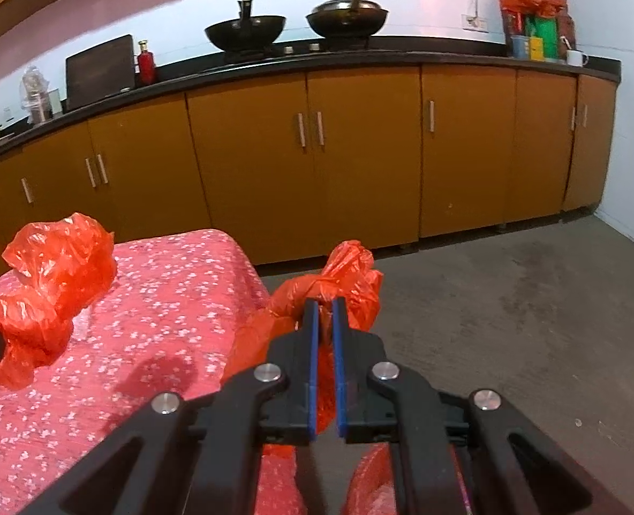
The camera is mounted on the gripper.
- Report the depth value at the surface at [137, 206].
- 1031 mm
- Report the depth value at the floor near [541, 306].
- 926 mm
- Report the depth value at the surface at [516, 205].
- 1221 mm
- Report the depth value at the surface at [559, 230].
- 1273 mm
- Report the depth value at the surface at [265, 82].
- 882 mm
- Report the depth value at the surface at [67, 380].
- 268 mm
